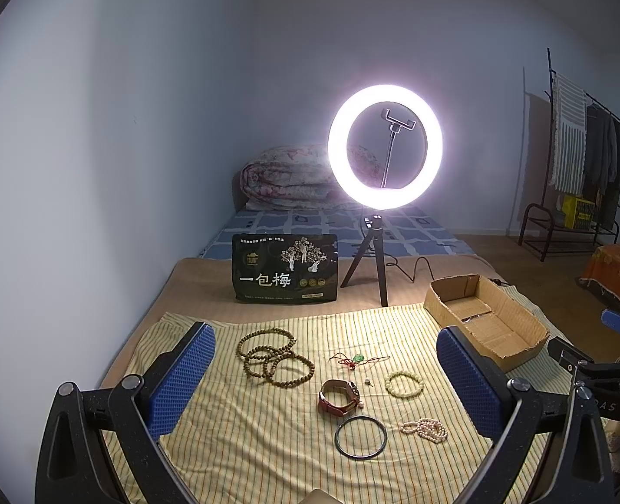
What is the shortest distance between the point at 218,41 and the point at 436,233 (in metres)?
1.278

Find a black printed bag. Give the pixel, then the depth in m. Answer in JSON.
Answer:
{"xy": [285, 268], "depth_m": 0.589}

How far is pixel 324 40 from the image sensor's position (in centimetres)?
137.4

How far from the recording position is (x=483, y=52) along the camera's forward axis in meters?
1.310

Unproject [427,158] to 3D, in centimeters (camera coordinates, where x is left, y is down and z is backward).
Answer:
(-25.4, -20.4, -51.9)

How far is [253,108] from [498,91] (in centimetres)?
190.7

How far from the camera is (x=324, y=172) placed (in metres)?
1.295

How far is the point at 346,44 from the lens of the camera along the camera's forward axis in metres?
1.384

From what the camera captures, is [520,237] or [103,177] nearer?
[103,177]

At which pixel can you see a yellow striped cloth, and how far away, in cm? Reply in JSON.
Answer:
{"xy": [245, 444], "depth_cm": 28.5}

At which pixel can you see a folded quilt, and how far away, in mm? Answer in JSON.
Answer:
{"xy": [288, 179], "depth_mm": 1305}

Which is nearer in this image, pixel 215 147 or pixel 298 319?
pixel 298 319

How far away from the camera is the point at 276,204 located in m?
1.347

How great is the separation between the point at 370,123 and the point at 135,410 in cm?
189.1

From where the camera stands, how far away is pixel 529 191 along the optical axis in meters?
1.765

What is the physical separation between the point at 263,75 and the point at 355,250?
139.1 cm

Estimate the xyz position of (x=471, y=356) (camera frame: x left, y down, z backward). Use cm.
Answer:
(-5.8, 3.8, -7.9)

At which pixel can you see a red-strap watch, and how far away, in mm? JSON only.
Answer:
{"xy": [338, 398], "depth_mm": 362}

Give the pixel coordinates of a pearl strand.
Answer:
[425,428]

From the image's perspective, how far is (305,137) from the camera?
167.4cm

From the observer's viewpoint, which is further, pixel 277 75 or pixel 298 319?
pixel 277 75

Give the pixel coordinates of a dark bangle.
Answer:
[360,436]

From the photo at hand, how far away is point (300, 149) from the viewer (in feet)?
4.198
